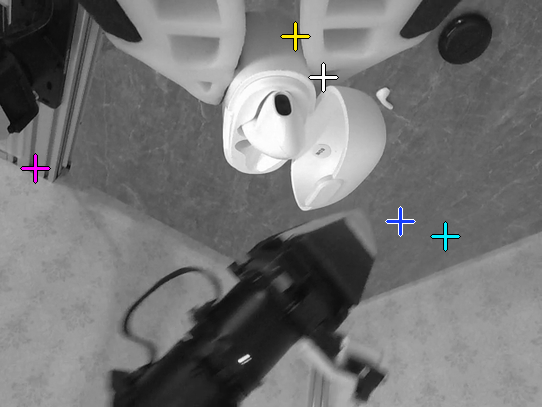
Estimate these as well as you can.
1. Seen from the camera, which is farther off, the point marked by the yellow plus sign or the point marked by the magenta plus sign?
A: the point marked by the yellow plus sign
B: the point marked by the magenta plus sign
B
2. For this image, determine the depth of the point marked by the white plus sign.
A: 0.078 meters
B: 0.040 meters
A
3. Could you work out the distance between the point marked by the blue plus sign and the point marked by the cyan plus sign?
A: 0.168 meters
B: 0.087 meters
B
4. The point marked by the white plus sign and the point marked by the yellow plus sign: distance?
0.012 meters
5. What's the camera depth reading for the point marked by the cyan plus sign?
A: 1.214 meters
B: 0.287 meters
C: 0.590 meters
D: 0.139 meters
C
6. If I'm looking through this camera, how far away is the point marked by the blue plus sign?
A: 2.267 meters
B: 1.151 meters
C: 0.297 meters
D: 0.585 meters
D
